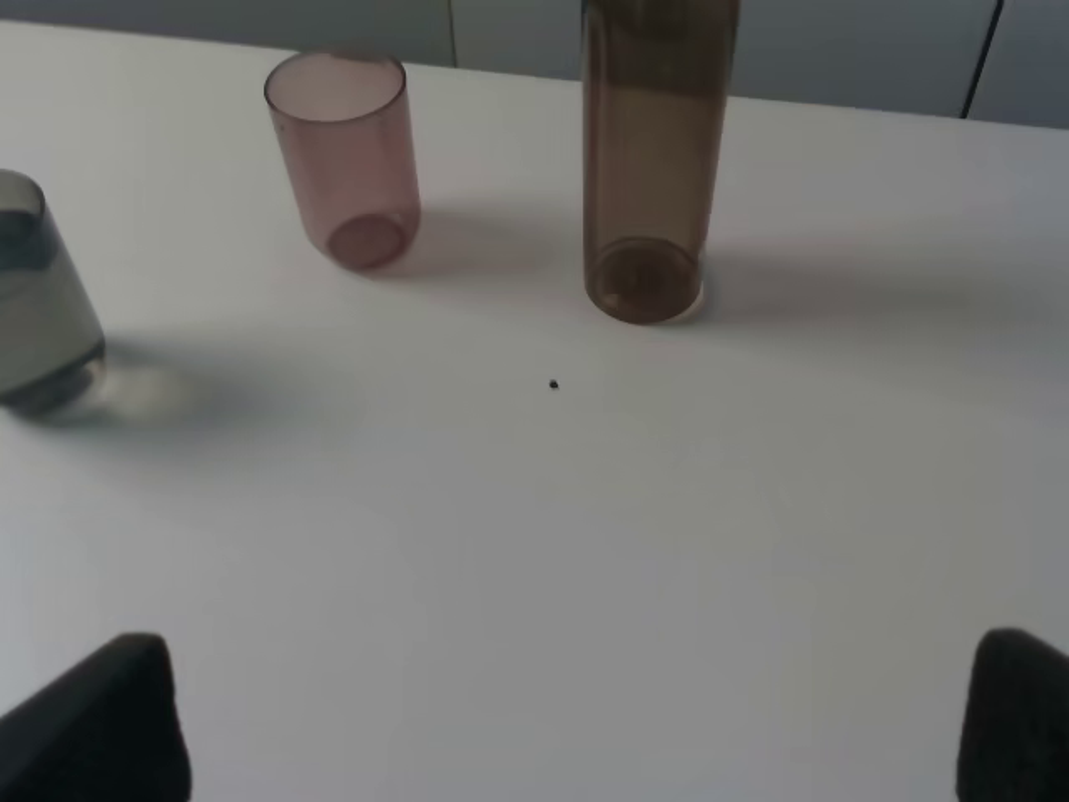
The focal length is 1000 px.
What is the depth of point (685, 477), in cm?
42.6
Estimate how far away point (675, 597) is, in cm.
38.9
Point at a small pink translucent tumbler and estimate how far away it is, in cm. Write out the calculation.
Location: (344, 159)
Endpoints: (332, 53), (355, 271)
Size in pixels = sqrt((355 - 332)**2 + (271 - 53)**2) = 219 px
Real size ~ 10.5 cm
Distance = focal length * real size / size in pixels = 1000 * 10.5 / 219 = 47.9 cm
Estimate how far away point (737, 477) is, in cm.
42.5
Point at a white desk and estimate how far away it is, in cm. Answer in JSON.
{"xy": [704, 550], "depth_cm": 40.2}
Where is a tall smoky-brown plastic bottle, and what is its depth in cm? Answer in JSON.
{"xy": [650, 159], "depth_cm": 41.3}
